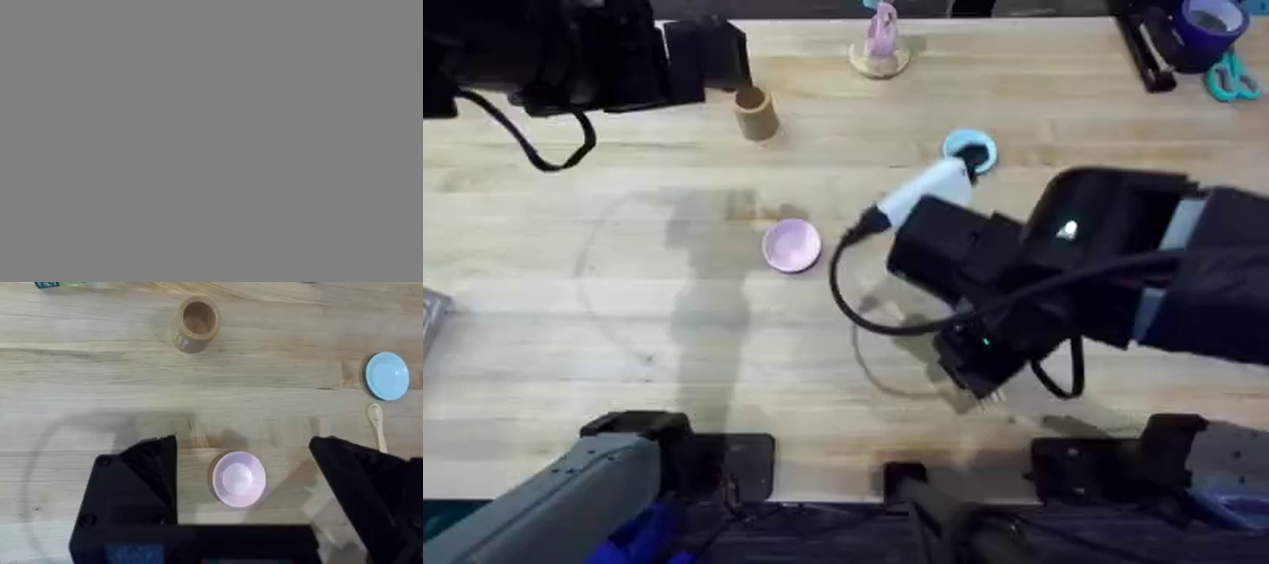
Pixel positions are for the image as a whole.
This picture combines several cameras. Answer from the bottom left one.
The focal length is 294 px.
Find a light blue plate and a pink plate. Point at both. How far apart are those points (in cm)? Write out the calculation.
Light blue plate: pixel (387, 376), depth ≈ 48.1 cm
Pink plate: pixel (238, 478), depth ≈ 42.7 cm
Gap across the image ≈ 30.0 cm
Depth gap = 48.1 − 42.7 = 5.4 cm
Total distance = √(gap across the image² + depth gap²) = √(30.0² + 5.4²) = 30.5 cm
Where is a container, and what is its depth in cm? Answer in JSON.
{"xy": [198, 323], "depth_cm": 41.9}
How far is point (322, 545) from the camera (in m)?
0.44
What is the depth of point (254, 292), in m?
0.46
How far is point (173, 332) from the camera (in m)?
0.42
